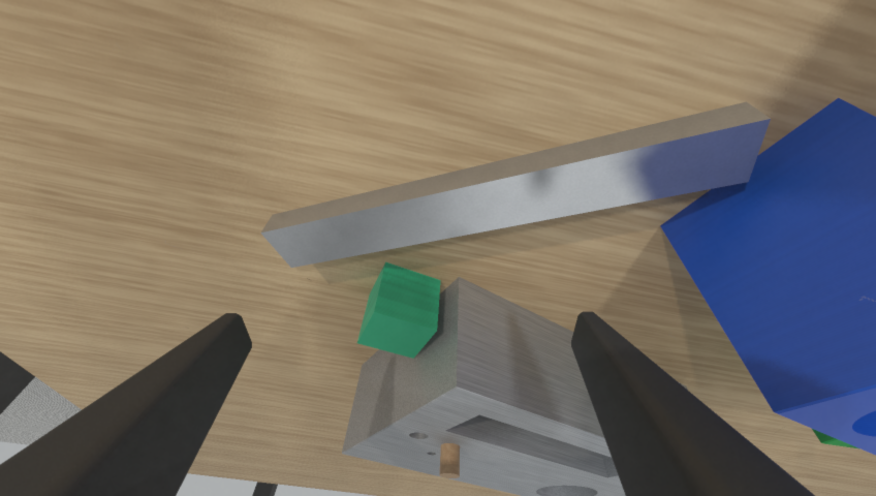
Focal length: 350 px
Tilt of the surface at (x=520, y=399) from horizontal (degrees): 90 deg
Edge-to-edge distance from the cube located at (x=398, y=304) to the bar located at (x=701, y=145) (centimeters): 1.8 centimetres
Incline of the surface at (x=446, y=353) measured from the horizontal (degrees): 90 deg
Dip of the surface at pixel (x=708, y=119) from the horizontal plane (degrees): 90 deg
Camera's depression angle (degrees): 45 deg
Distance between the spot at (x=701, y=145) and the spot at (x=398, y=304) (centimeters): 12.4 centimetres
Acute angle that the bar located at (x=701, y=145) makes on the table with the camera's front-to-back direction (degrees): 69 deg
